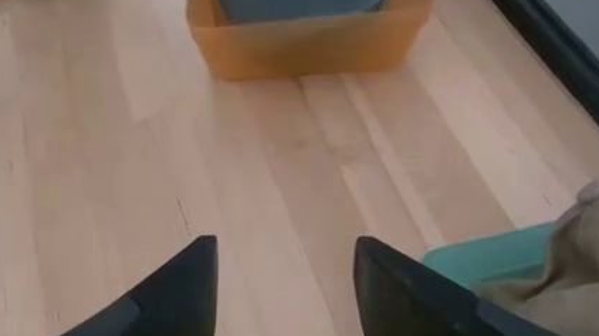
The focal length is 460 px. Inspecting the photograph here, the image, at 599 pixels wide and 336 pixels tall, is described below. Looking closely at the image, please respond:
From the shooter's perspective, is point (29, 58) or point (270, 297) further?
point (29, 58)

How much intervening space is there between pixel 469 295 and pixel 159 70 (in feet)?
1.25

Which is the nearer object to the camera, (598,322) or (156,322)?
(156,322)

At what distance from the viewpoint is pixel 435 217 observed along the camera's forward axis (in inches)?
13.29

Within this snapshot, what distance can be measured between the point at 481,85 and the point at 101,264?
12.97 inches

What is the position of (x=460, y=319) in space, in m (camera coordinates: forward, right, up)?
(0.070, 0.023, -0.022)

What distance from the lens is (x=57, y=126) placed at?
37.9cm

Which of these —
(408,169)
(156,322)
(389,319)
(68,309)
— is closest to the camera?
(156,322)

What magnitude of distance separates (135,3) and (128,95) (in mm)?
118

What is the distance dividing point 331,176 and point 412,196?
0.06m

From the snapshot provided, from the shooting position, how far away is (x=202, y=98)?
0.39 meters

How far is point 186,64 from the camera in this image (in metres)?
0.41

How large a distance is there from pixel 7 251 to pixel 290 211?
8.52 inches

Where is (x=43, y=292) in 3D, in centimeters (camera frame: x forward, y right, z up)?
(30.6, -18.4, -8.9)

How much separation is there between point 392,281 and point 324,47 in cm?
31.4

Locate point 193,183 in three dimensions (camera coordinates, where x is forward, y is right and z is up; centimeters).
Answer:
(35.1, -8.2, -1.2)

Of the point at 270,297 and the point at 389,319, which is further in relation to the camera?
the point at 270,297

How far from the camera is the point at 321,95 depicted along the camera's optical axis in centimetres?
39.2

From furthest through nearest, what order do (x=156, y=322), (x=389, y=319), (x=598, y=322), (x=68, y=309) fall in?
(x=68, y=309) → (x=598, y=322) → (x=389, y=319) → (x=156, y=322)

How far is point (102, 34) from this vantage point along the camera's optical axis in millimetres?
433

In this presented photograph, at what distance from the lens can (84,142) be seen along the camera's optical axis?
14.59 inches

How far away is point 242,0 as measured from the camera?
38.9 cm

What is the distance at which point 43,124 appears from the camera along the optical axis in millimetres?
380
